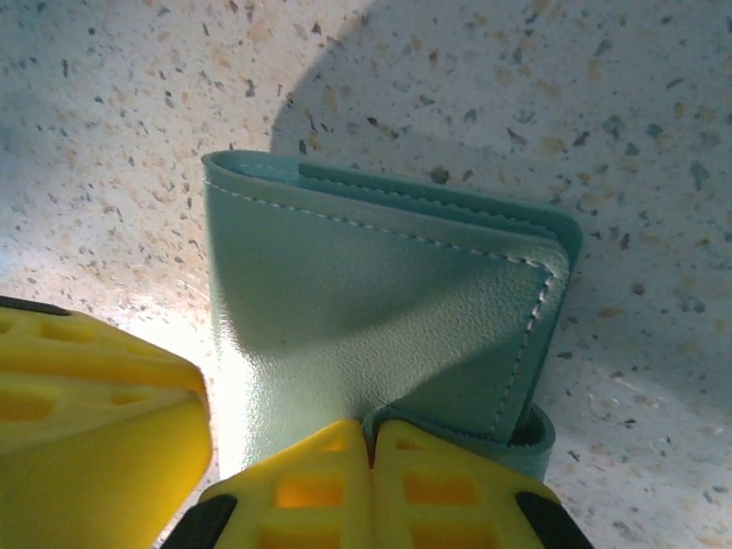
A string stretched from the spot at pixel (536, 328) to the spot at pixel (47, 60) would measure 139 millimetres.
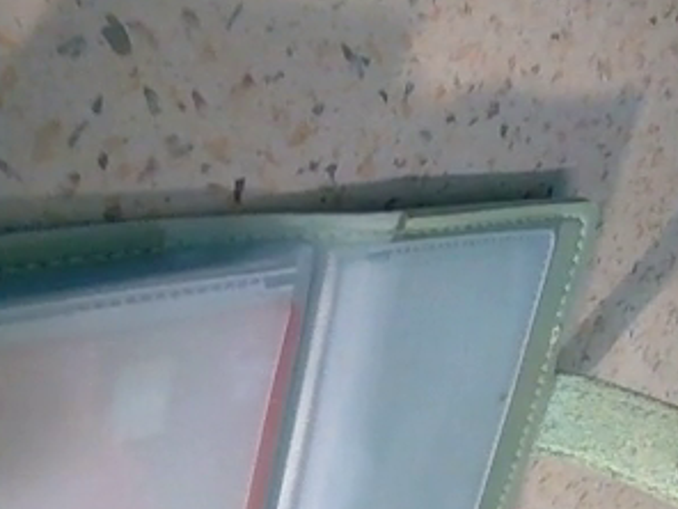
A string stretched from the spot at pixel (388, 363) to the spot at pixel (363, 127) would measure 40 millimetres.
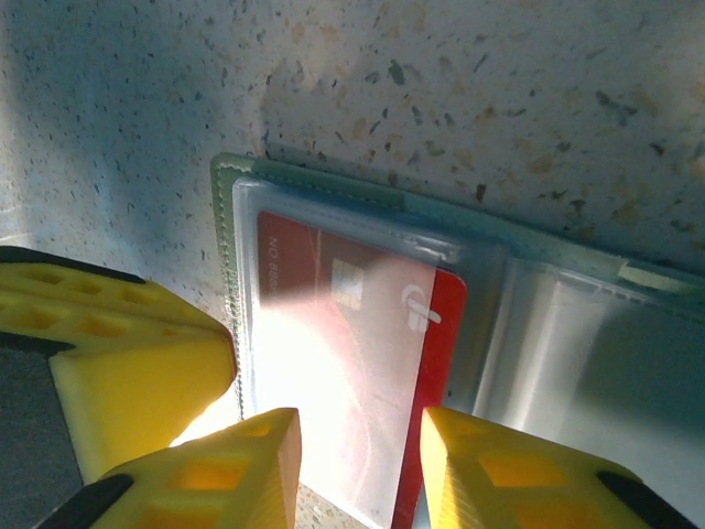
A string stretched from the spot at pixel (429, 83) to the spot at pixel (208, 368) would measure 80 millimetres.
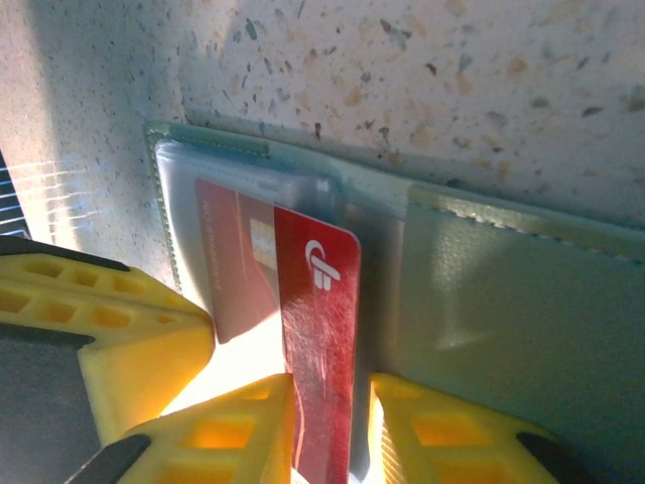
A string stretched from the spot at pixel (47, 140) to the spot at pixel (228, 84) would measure 244 millimetres.
